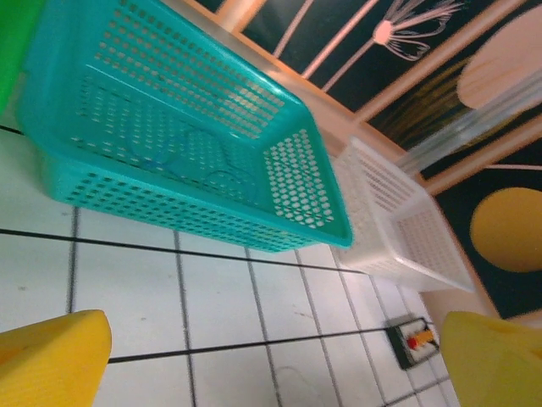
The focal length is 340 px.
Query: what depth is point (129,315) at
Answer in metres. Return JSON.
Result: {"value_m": 0.284}
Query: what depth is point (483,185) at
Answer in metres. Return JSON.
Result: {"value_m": 0.755}
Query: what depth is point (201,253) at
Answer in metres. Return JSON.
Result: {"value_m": 0.373}
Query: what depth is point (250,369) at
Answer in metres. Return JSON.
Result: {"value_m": 0.340}
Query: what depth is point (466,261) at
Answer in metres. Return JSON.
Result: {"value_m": 0.748}
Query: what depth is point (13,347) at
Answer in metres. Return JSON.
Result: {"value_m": 0.071}
